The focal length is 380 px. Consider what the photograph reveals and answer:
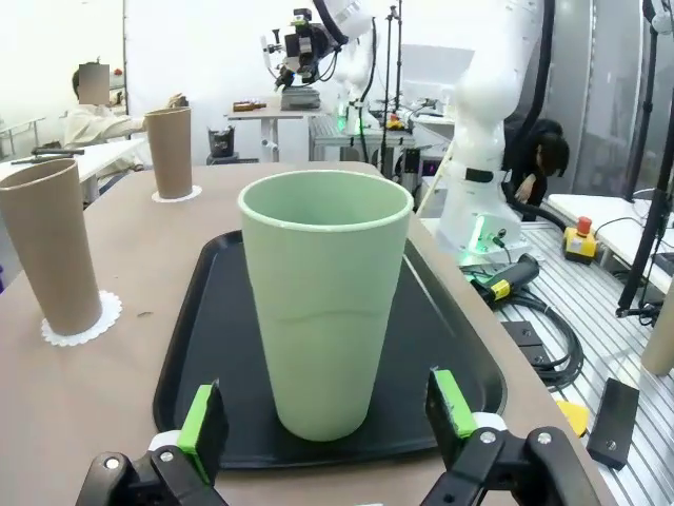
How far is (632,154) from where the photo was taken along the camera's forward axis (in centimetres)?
215.1

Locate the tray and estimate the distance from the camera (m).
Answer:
(212, 317), 0.351 m

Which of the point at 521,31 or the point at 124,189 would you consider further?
the point at 124,189

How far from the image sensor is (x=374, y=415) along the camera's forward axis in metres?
0.26

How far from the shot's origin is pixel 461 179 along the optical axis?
73.5 centimetres

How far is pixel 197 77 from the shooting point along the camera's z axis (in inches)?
108.74

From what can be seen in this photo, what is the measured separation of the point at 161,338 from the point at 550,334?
1.901 feet

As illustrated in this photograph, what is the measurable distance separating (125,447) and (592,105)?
3.53m

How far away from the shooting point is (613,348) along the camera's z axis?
521 millimetres

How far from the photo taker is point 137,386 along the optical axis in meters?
0.27

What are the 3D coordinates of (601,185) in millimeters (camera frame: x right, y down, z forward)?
(2232, -626, 2540)

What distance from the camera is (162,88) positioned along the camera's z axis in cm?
275.0

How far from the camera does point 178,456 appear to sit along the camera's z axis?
0.300 ft

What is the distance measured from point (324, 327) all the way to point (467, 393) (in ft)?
0.53

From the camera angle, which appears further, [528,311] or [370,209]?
[528,311]

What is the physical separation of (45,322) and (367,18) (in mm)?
865

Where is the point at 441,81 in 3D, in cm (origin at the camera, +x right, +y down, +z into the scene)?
(70.8, -113.7, 217.1)

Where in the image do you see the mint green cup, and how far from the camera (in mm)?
(324,306), 170 mm

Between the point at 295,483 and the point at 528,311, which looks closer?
the point at 295,483
